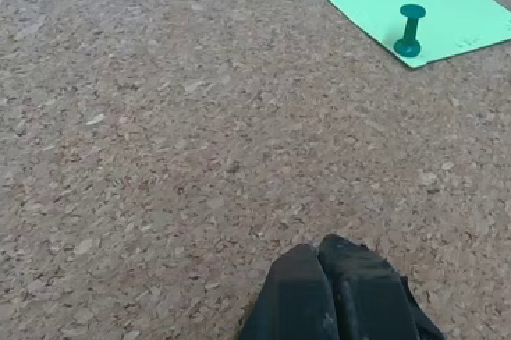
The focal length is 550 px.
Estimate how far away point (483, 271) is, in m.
0.110
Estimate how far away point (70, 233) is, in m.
0.108
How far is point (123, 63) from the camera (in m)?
0.140
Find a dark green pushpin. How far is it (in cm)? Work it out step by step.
Position in the image: (408, 28)
Opposite edges: (406, 55), (413, 4)
Size in the image = sqrt((413 - 406)^2 + (55 - 4)^2) = 51 px
Actual size: about 1.3 cm
Depth = focal length * actual size / size in the image = 550 * 1.3 / 51 = 14.0 cm
